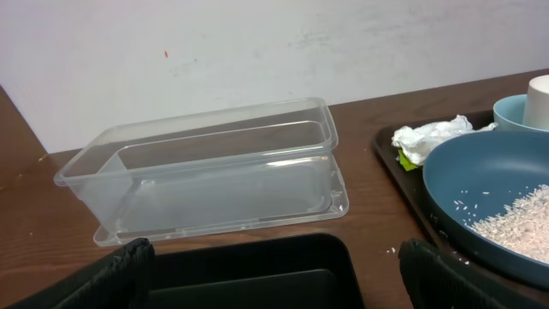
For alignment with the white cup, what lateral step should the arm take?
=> Right 309 millimeters.
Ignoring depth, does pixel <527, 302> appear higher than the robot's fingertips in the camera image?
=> No.
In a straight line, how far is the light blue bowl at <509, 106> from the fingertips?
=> About 446 millimeters.
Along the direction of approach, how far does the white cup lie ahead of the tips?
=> About 249 millimeters.
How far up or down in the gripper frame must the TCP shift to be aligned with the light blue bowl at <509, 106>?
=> Down 35 millimeters.
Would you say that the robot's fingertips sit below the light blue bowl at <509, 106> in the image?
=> Yes.
